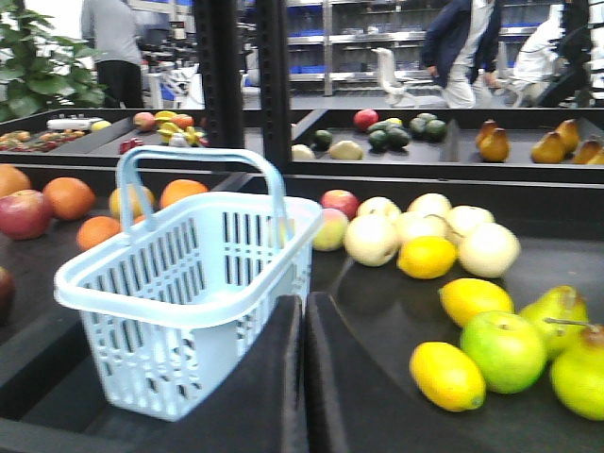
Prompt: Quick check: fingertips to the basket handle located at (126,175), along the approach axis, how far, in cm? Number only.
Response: 39.1

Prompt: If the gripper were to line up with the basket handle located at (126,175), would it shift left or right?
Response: left

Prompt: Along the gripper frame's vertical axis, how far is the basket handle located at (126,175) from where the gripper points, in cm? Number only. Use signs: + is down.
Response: 7.4

